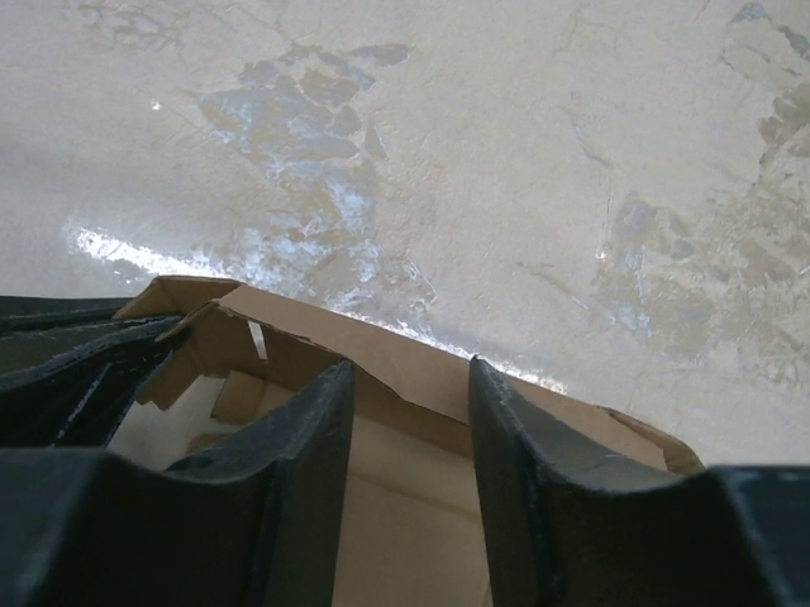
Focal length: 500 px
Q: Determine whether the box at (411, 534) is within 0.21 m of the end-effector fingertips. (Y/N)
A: Y
